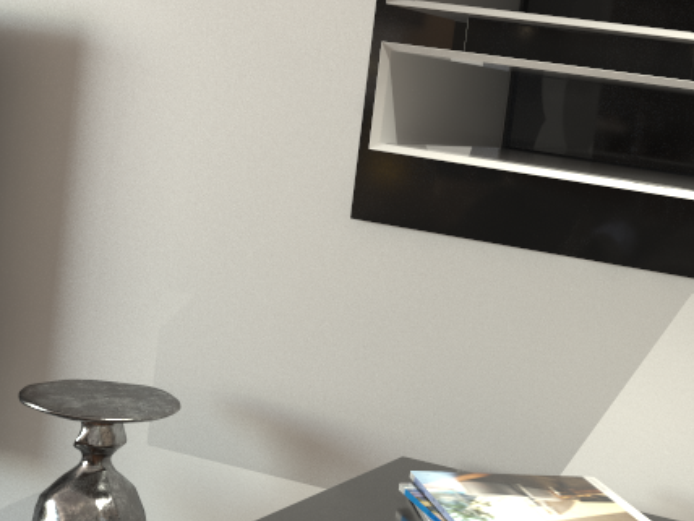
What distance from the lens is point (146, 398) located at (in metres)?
2.06

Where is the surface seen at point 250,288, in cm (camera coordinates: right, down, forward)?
(-14, 4, 215)

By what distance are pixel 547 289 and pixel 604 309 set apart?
85 mm

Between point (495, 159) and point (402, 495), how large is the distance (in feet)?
1.43

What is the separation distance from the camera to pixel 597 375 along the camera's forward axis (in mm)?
1907

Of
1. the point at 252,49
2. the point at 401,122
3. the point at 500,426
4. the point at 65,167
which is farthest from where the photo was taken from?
the point at 65,167

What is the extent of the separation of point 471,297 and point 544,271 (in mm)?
115

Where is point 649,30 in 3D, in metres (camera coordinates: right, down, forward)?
(0.35, -0.27, 1.63)

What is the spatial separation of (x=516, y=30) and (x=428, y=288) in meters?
0.42

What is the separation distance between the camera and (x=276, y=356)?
84.2 inches

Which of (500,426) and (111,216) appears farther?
(111,216)

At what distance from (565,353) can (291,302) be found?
0.43 meters

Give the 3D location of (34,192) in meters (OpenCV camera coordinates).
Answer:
(-0.48, -0.11, 2.32)

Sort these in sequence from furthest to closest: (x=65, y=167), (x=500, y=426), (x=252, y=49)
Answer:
(x=65, y=167), (x=252, y=49), (x=500, y=426)

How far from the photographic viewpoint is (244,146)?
2.14m

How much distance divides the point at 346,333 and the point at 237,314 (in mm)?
182

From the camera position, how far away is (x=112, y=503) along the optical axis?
201 centimetres

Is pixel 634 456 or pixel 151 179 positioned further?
pixel 151 179

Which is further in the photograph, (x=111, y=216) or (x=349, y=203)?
(x=111, y=216)

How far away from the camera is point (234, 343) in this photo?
7.12 ft

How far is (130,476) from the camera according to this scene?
7.45 feet

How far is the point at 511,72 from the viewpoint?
217 centimetres

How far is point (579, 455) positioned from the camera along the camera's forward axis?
193cm
